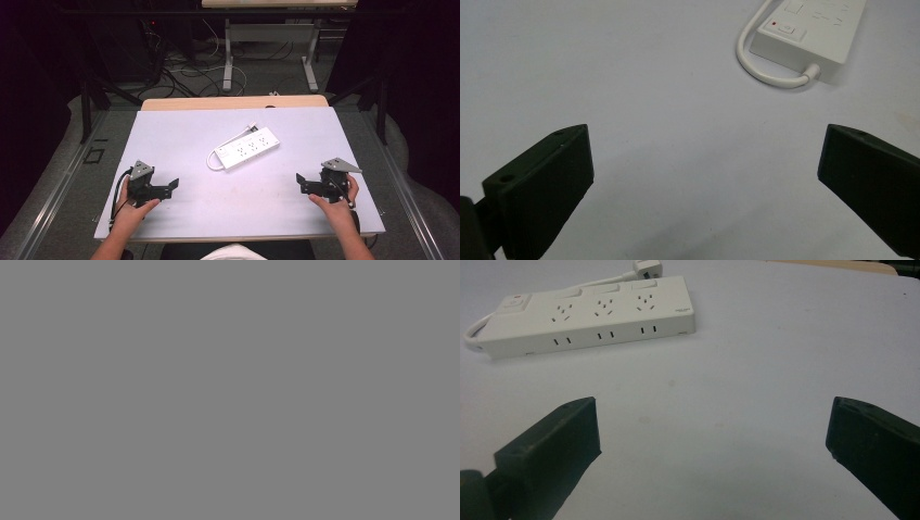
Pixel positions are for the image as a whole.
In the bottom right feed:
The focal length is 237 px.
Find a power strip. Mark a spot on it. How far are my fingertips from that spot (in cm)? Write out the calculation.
Where the fingertips would meet: pixel (708, 403), depth ~ 11.2 cm
Power strip: pixel (591, 315), depth ~ 24.0 cm
Forward = object depth - fingertip depth = 24.0 - 11.2 = 12.8 cm
Right of the fingertips ~ -11.0 cm
Down from the fingertips ~ -8.2 cm
Total distance = sqrt(forward**2 + right**2 + down**2) = sqrt(12.8**2 + (-11.0)**2 + (-8.2)**2) = 18.8 cm
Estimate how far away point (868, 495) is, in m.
0.14
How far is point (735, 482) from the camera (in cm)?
15.2
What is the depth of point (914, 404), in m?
0.18
